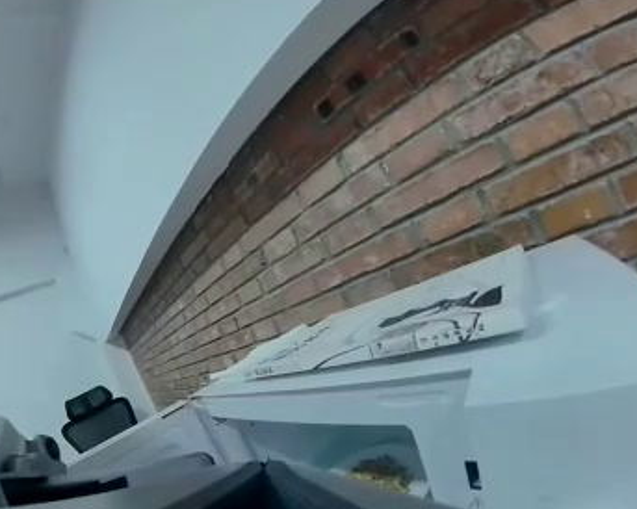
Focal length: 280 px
[request] Out of pixel column 216, row 184 and pixel column 311, row 251, which one is the farther away?
[reply] pixel column 216, row 184
[request] Determine whether pixel column 305, row 247 is located at a distance greater than 1000 mm from the camera. (Y/N)
[reply] N
[request] For this image, is pixel column 348, row 212 less than 380 mm away from the camera? (Y/N)
[reply] N
